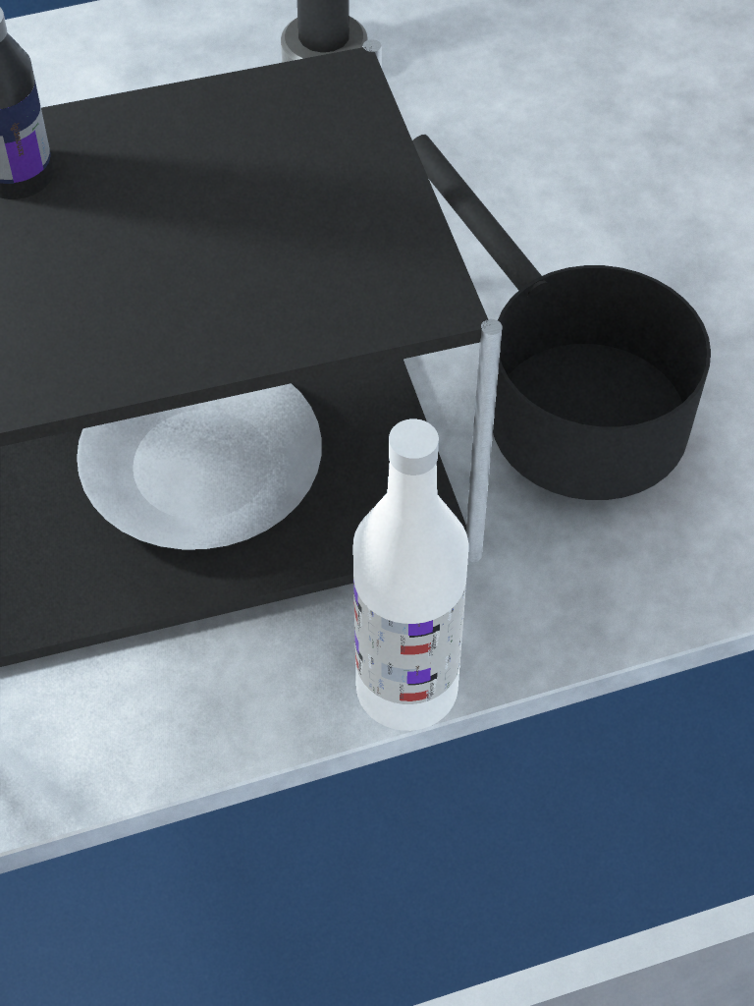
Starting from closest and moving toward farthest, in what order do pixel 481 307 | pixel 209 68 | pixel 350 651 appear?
pixel 481 307
pixel 350 651
pixel 209 68

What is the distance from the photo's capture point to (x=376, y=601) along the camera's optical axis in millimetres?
1120

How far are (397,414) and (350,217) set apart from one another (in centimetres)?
26.0

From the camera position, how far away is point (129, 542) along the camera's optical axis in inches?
52.40

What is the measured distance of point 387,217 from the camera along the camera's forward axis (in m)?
1.178

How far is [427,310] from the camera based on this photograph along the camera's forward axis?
112.9cm

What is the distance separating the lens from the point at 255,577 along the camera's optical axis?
131.2 cm

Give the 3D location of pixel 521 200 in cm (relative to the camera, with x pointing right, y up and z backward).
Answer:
(13.3, 27.7, -156.5)

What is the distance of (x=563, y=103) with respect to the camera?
1641mm

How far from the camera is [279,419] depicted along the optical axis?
1.387 metres

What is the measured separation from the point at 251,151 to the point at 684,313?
0.383 meters

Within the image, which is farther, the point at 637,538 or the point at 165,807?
the point at 637,538

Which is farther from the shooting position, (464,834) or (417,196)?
(464,834)

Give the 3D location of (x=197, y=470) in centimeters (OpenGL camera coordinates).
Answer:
(-14.3, 2.6, -136.7)

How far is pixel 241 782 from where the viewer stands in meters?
1.227

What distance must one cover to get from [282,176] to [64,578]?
353mm

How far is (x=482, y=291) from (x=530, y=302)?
0.376 feet
